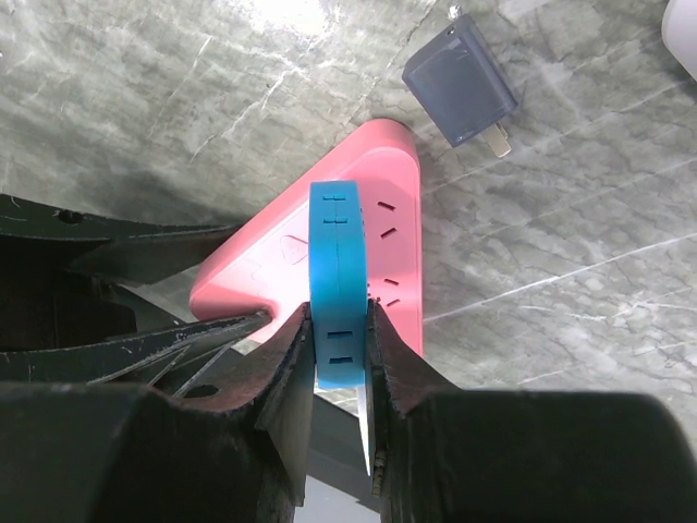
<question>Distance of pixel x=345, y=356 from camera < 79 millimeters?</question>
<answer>no</answer>
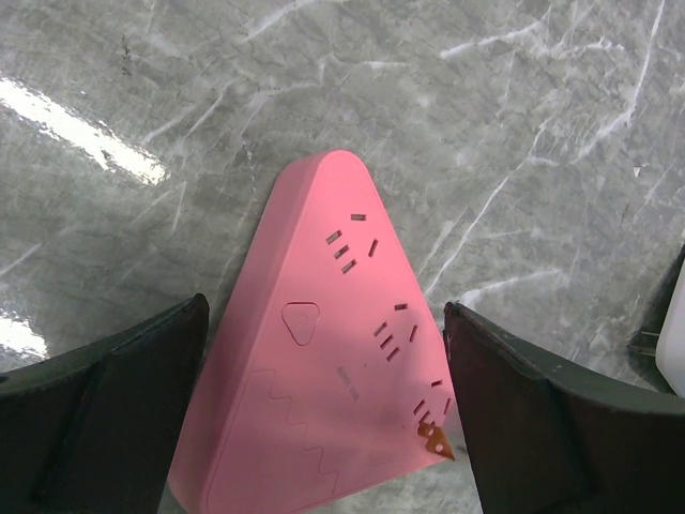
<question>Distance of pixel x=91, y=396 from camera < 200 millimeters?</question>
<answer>yes</answer>
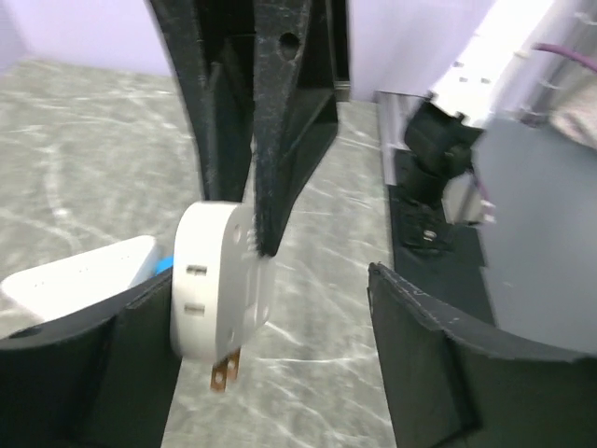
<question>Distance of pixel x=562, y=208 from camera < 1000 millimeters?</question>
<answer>yes</answer>
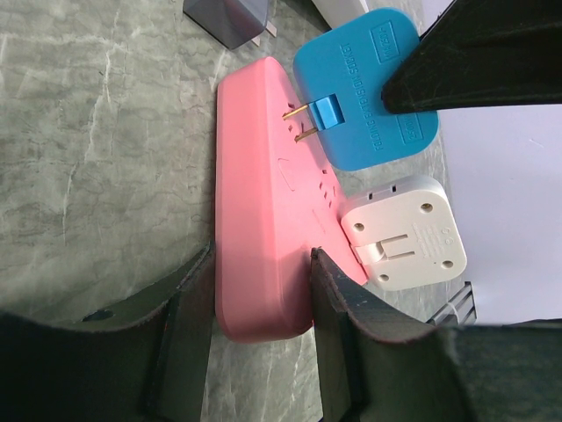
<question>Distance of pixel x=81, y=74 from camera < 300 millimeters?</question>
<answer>yes</answer>
